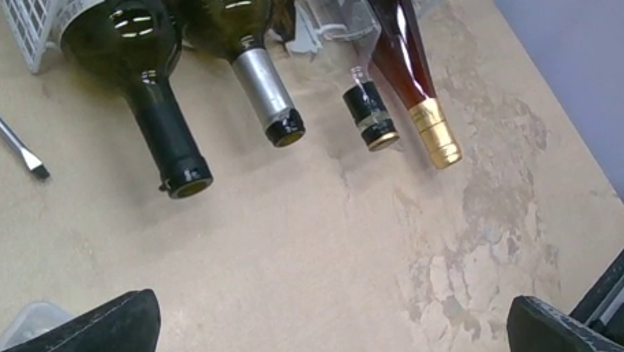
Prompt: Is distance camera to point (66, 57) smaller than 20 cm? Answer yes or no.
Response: No

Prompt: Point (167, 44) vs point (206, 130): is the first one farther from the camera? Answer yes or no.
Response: No

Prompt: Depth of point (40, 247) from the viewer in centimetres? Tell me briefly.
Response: Roughly 35.8 cm from the viewpoint.

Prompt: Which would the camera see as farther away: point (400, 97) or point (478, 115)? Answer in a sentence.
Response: Point (478, 115) is deeper.

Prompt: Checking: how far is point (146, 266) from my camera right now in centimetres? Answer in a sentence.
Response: It's roughly 38.6 cm from the lens.

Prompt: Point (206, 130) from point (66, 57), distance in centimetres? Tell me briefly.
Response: Just about 11.1 cm.

